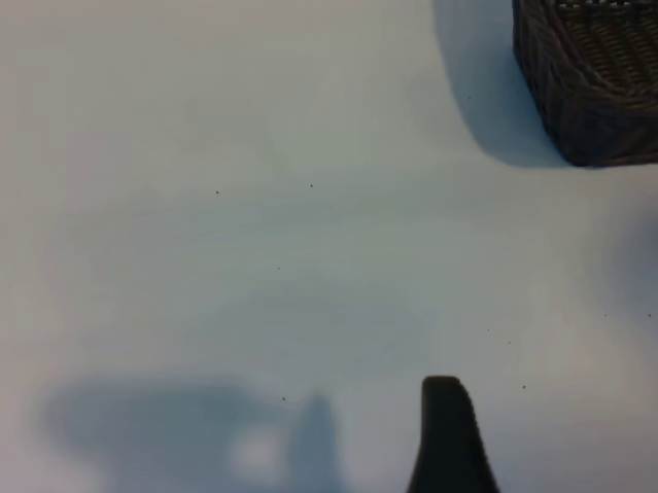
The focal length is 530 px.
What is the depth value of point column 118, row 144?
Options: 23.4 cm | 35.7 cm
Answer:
35.7 cm
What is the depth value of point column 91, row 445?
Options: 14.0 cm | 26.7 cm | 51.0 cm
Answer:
26.7 cm
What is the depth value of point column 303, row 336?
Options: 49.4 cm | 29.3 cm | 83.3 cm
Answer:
29.3 cm
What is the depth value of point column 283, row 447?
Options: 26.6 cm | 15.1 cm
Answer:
26.6 cm
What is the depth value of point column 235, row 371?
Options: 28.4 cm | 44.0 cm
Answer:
28.4 cm
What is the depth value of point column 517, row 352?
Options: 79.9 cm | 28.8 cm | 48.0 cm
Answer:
28.8 cm
